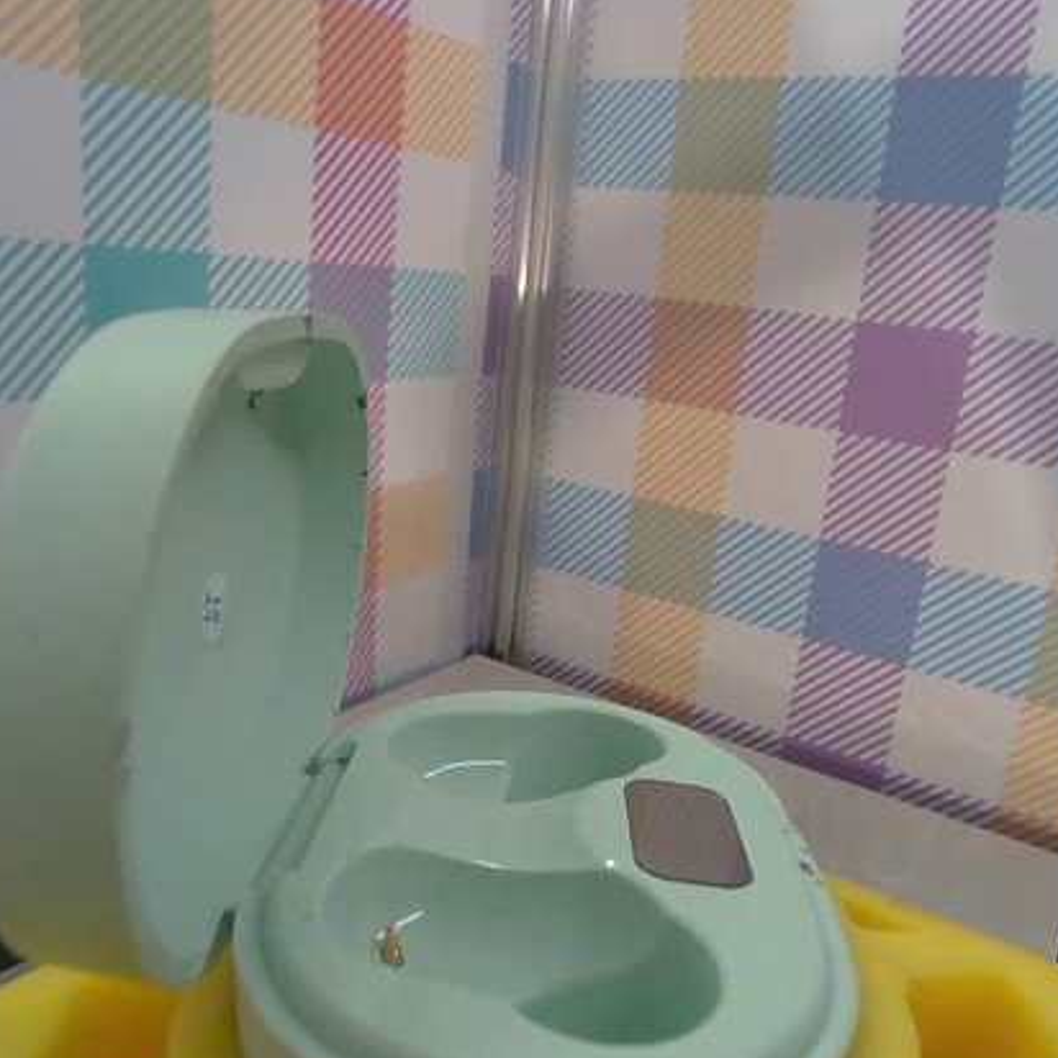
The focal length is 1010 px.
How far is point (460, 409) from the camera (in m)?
0.907
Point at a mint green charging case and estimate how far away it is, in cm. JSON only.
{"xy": [532, 925], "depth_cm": 7.2}
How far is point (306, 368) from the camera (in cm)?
8.8
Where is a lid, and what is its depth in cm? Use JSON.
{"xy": [183, 579], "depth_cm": 7.9}
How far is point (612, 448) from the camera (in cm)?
92.6
